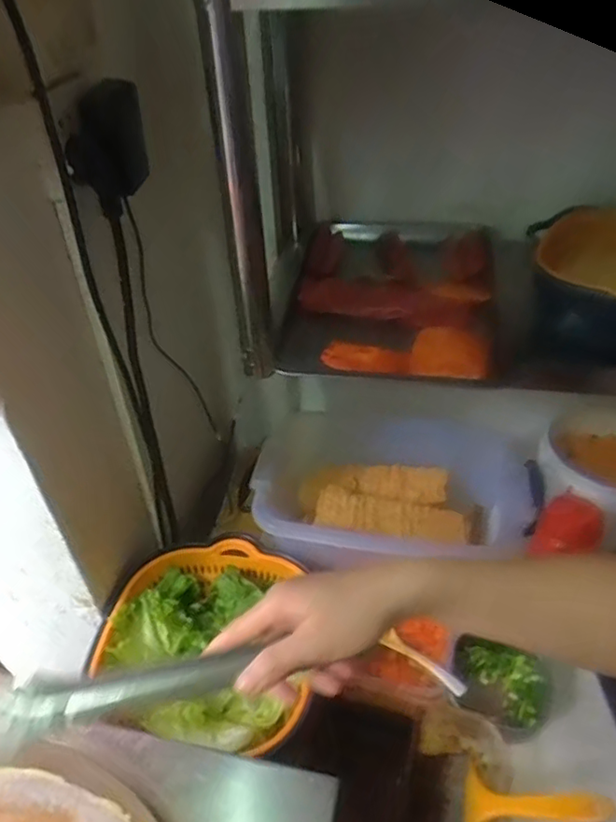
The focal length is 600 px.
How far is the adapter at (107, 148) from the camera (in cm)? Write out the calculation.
Edge pixels: (97, 82), (118, 218)
Real size ~ 11.9 cm
Size in the image = sqrt((118 - 97)**2 + (218 - 82)**2) = 138 px
Distance = focal length * real size / size in the image = 600 * 11.9 / 138 = 51.7 cm
